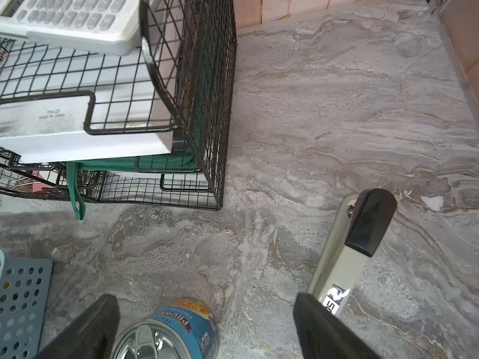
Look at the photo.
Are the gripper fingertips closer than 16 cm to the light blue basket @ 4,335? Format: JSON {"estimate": false}
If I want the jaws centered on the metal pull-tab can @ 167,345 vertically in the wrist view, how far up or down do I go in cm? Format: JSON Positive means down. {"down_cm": 10.8}
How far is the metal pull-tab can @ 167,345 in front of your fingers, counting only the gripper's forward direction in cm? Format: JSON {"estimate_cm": 4.1}
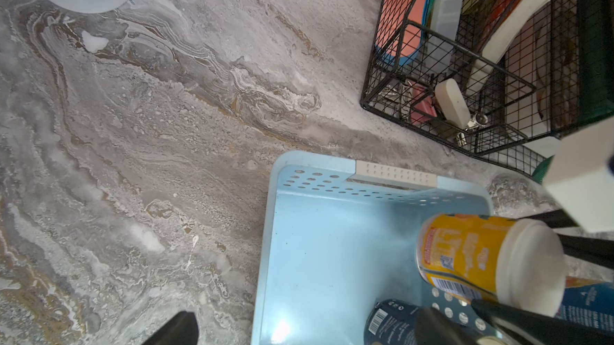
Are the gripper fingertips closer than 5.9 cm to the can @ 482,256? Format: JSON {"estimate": false}
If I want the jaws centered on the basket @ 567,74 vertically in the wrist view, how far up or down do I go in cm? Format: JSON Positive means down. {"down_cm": -7.4}
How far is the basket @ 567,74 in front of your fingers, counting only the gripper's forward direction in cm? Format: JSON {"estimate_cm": 23.0}
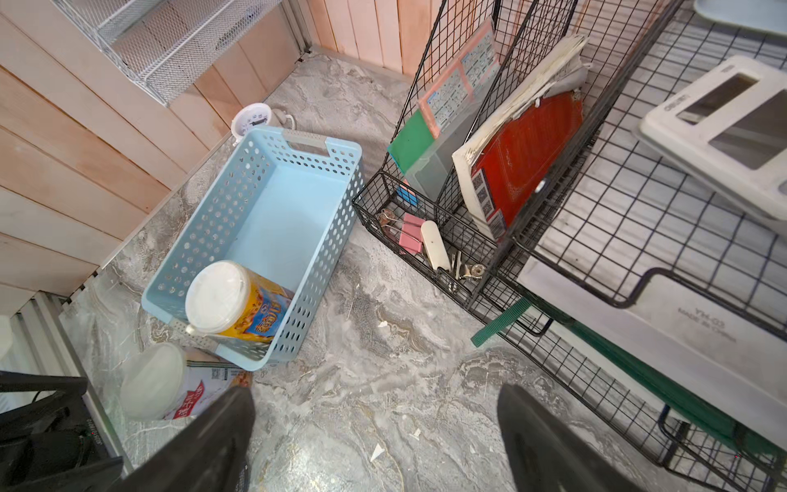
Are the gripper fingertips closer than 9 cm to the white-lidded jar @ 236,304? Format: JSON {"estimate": false}
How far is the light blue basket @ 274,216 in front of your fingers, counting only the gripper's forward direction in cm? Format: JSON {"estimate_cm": 38.7}
